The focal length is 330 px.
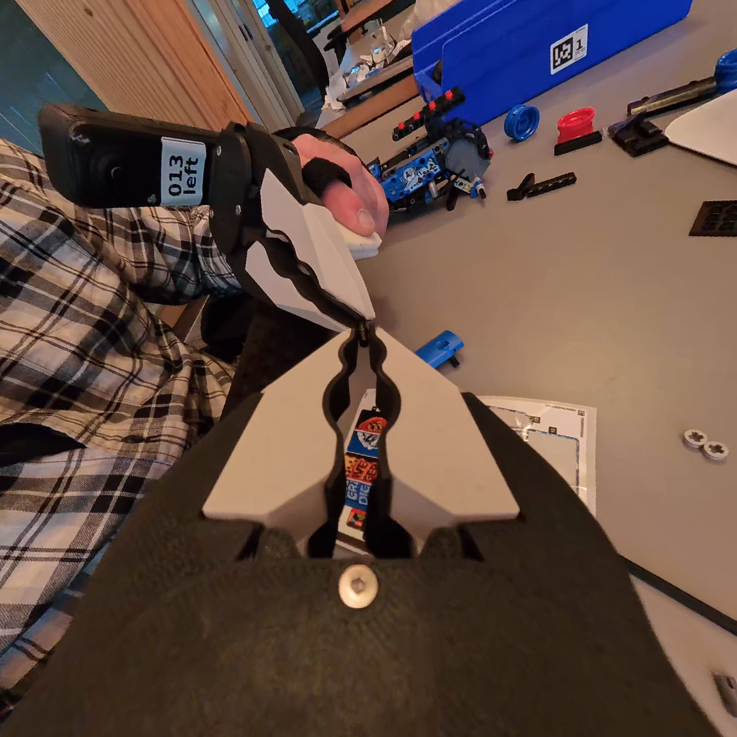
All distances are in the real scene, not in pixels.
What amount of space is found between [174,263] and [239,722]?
0.453 m

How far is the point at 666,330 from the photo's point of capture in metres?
0.183

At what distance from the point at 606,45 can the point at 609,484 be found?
51.7 cm

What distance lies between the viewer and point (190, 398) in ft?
0.968

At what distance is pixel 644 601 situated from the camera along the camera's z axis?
0.425 feet

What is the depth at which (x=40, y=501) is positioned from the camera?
190 mm

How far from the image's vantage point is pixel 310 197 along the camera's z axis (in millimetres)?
158

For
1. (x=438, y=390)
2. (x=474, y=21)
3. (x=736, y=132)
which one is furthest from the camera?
(x=474, y=21)

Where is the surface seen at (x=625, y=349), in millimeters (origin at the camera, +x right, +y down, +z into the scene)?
(145, -12, 187)

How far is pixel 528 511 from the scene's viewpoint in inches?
2.58

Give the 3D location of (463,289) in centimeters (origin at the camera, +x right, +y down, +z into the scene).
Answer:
(7.8, -6.6, 26.8)

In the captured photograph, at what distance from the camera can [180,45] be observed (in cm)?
53.9

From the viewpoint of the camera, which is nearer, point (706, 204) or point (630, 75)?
point (706, 204)

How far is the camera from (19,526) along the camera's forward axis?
182 millimetres

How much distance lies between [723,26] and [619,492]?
505mm

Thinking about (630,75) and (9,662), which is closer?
(9,662)

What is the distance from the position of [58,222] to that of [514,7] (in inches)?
19.46
